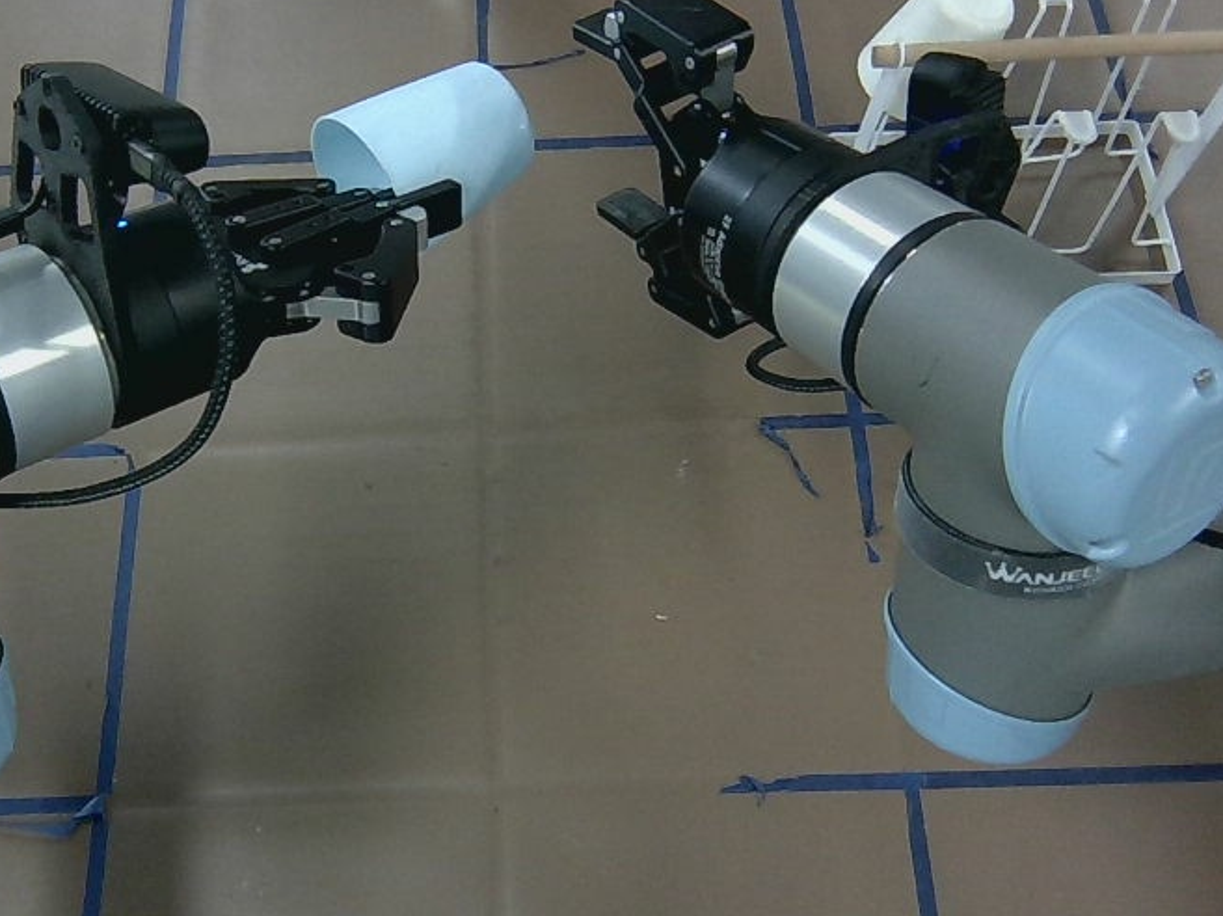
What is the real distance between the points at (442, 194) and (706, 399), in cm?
37.5
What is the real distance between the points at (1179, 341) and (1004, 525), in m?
0.08
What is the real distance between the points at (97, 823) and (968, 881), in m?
0.52
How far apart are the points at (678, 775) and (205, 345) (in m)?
0.45
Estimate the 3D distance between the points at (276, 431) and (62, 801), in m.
0.28
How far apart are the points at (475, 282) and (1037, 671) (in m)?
0.55
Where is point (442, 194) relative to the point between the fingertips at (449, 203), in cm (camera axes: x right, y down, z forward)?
-0.3, -0.1, -1.4
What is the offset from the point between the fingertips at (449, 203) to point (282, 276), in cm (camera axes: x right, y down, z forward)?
-6.4, 4.4, -8.1
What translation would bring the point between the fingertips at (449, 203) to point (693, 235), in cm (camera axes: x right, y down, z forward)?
9.6, 2.6, -7.1
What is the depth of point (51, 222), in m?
0.46
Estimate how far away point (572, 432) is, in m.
0.89
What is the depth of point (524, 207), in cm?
95.8
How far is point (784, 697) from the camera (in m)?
0.80
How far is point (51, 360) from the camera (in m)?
0.44
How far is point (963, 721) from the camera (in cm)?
47.8
